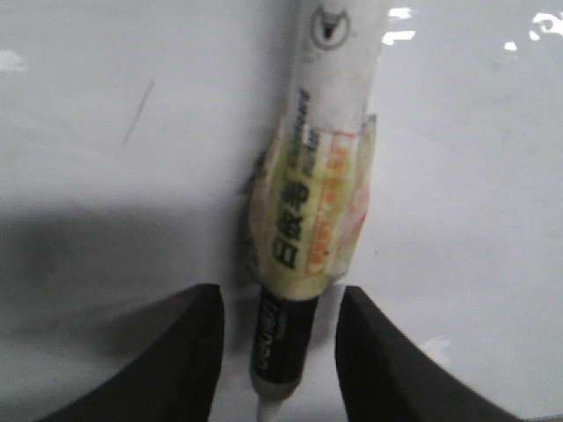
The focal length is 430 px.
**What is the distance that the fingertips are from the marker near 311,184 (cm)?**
4.8

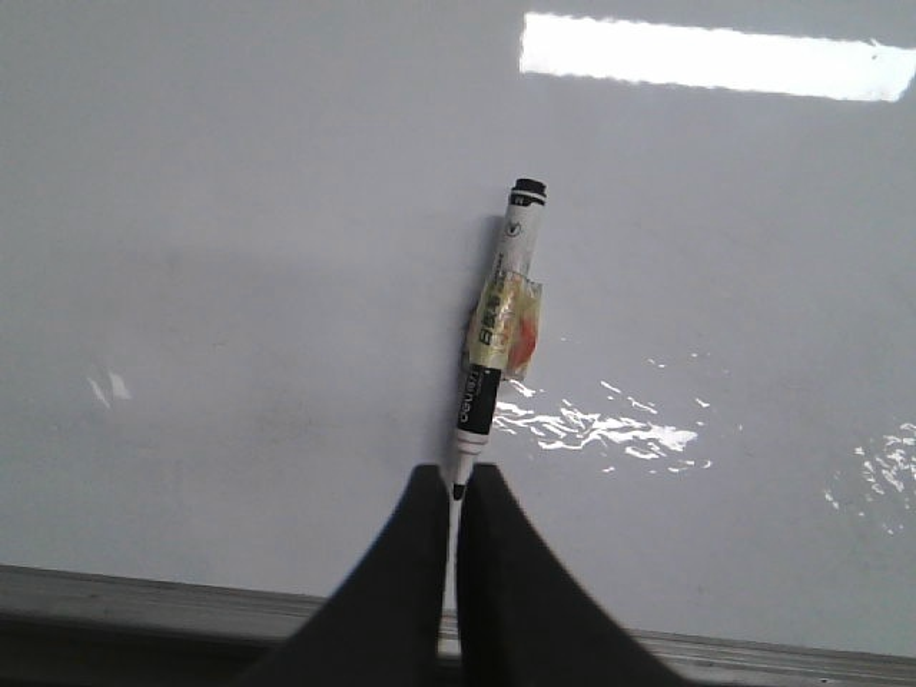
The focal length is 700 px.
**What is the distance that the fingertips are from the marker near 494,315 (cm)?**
17.6

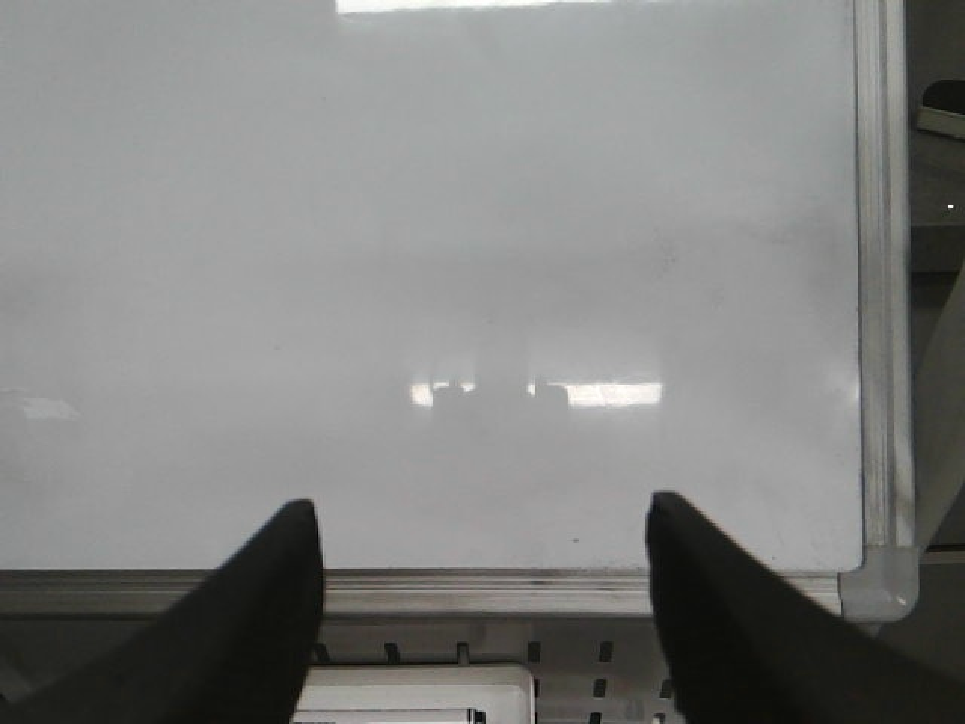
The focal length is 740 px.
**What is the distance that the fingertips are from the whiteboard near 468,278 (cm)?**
19.7

